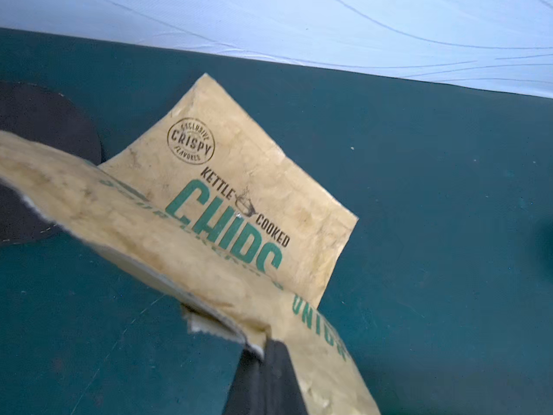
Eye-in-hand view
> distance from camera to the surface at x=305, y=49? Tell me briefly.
12.8 inches from the camera.
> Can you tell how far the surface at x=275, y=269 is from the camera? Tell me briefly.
Close to 11.0 inches.
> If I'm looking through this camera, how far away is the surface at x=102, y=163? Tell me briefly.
I'd say 9.6 inches.
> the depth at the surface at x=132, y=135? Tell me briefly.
Looks like 10.3 inches.
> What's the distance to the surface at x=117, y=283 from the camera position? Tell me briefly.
9.2 inches from the camera.
